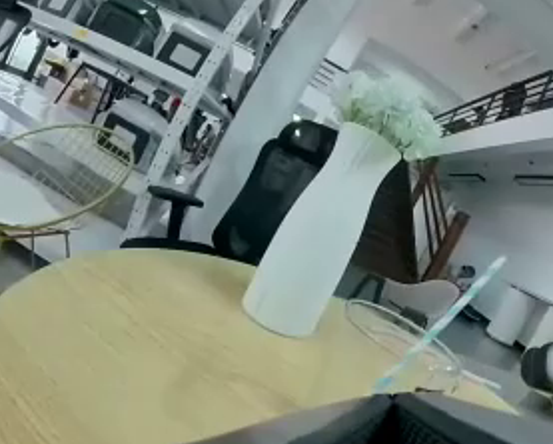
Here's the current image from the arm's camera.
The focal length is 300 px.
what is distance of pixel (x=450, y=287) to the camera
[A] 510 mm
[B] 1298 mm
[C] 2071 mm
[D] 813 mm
B
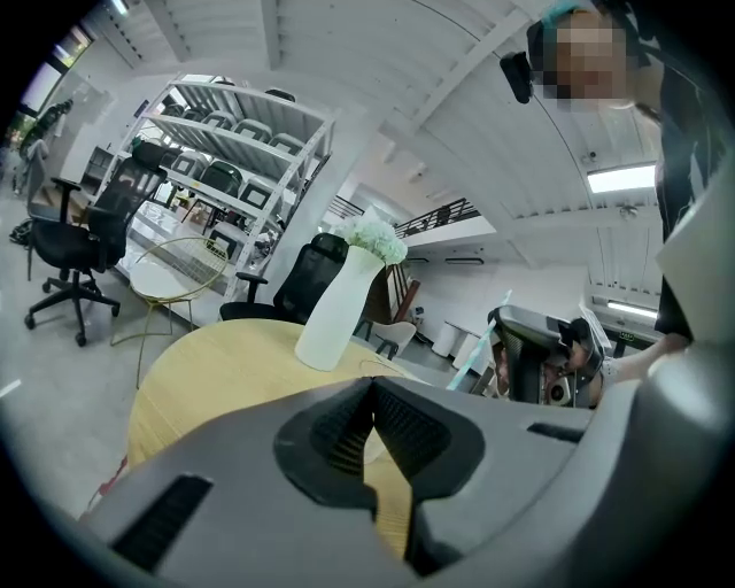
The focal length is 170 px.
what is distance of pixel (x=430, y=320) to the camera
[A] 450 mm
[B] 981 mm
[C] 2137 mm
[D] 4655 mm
D
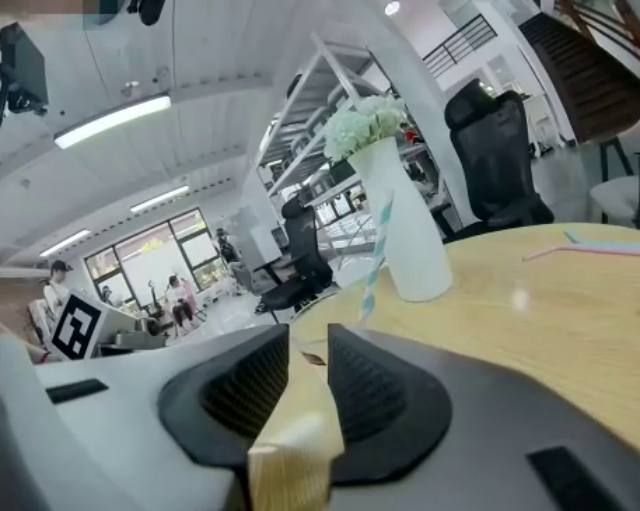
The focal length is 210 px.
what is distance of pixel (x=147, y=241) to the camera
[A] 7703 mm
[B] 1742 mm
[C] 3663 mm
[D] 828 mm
C
